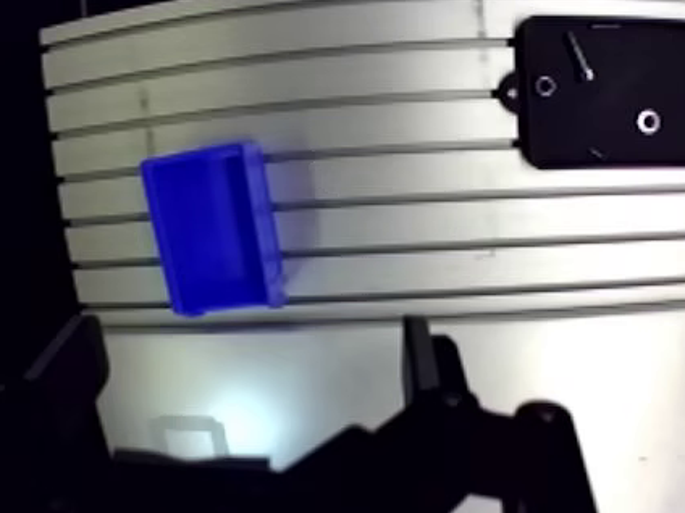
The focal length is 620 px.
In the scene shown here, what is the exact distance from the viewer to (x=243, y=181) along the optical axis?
0.615m

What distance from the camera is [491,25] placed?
1.814 ft

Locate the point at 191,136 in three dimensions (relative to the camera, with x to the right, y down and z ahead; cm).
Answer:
(-15.4, -12.3, 61.2)

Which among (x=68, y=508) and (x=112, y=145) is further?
(x=112, y=145)

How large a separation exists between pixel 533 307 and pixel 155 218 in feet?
1.274

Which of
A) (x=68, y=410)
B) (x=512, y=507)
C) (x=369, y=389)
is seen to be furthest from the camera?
(x=369, y=389)

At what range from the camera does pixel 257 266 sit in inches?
25.03

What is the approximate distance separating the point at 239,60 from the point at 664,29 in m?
0.429

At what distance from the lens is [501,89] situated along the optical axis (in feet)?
1.846

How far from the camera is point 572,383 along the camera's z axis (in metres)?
0.628

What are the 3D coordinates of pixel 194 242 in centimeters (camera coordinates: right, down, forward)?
(-15.2, -1.4, 62.5)

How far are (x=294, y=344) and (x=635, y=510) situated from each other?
470 mm

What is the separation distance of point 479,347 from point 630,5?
386 millimetres

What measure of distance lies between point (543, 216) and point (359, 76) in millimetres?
229

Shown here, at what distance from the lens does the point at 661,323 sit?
1.972 ft

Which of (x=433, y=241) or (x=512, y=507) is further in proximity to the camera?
(x=433, y=241)

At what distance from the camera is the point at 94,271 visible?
2.181 feet

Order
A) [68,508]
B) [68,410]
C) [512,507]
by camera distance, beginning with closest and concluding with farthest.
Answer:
[68,508]
[512,507]
[68,410]

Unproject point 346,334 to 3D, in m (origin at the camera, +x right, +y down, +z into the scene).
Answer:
(0.004, 0.081, 0.639)

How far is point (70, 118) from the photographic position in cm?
62.0

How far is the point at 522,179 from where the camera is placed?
1.934 ft

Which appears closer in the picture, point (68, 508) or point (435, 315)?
point (68, 508)

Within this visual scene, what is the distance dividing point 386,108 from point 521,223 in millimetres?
175
